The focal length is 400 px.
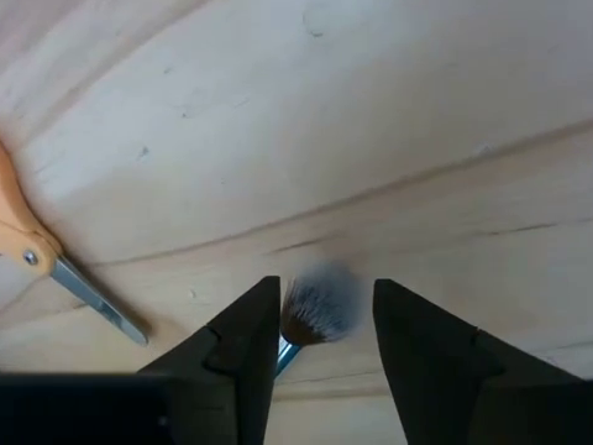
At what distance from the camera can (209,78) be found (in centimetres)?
10.8

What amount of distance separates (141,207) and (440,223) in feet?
0.314

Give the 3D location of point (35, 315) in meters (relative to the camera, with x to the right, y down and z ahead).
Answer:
(-0.124, 0.044, 0.187)

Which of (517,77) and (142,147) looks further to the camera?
(142,147)

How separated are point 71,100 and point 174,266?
0.064 meters

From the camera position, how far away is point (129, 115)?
0.121 metres

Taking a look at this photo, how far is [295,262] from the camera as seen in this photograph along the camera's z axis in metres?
0.126

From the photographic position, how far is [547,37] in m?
0.081

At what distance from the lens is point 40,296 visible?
0.179 meters

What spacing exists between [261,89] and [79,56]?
5.9 cm

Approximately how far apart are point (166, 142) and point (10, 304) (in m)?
0.137

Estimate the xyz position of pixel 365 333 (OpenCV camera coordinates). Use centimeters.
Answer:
(2.2, 3.6, 12.9)

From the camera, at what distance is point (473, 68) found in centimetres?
8.8

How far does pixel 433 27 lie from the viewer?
87 mm

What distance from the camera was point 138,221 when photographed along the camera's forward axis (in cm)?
13.9

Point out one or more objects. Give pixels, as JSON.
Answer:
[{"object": "metal collar", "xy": [289, 354]}]

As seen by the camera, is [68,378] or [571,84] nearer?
[68,378]

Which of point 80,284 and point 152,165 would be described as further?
point 80,284
